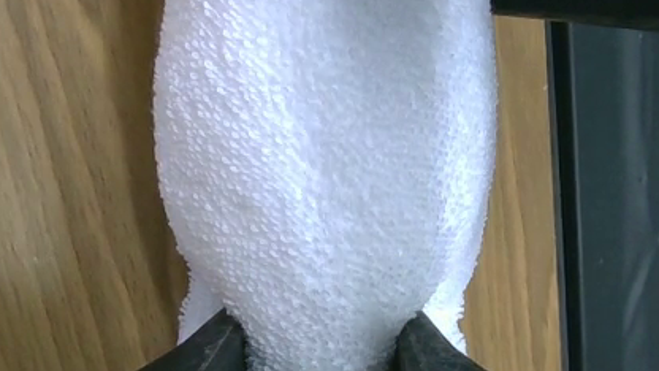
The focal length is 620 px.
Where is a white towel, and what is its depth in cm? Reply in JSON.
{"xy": [323, 108], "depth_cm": 10.3}
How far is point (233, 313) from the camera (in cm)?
11.9
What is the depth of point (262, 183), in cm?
10.6
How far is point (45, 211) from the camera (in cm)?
13.0
